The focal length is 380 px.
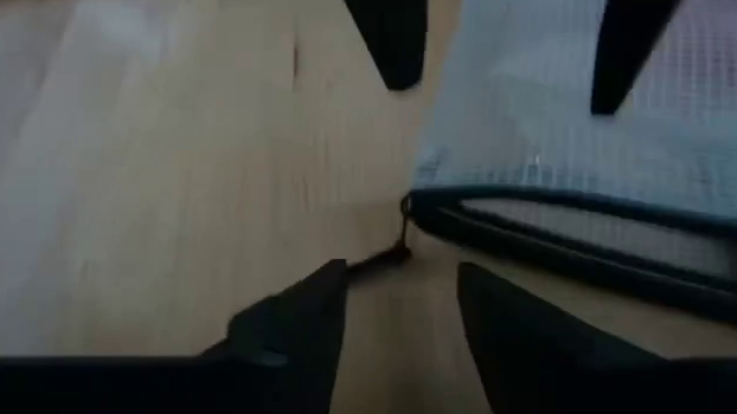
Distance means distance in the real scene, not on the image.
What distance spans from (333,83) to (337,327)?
0.414 ft

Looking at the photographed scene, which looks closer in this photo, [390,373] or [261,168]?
[390,373]

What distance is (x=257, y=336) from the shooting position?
0.063 metres

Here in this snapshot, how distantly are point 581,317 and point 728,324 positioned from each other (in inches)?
1.64

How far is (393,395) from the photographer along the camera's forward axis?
0.113 m

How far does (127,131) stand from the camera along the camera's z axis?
17.8cm

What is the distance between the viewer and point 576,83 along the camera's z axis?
158 mm

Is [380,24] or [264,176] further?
[264,176]

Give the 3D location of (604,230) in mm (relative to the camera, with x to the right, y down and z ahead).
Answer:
(78, 8, 126)

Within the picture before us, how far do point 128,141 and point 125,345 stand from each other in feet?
0.309

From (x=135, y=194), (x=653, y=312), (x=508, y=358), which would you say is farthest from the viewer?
(x=135, y=194)

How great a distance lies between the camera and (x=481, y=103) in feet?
0.528

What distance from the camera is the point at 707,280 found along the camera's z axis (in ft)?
0.378

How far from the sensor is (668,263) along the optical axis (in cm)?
11.8

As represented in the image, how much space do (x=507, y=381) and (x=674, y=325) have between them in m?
0.075

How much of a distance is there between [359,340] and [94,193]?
13.0cm

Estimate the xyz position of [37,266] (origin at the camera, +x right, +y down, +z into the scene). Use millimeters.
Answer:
(-128, 23, 148)

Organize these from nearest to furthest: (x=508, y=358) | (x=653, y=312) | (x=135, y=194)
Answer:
1. (x=508, y=358)
2. (x=653, y=312)
3. (x=135, y=194)

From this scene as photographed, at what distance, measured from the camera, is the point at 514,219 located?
13.0 cm

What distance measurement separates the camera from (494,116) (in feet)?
0.511

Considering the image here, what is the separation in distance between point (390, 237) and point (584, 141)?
0.267ft

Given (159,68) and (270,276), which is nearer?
(270,276)

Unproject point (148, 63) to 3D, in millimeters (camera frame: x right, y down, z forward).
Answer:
(-116, -76, 202)
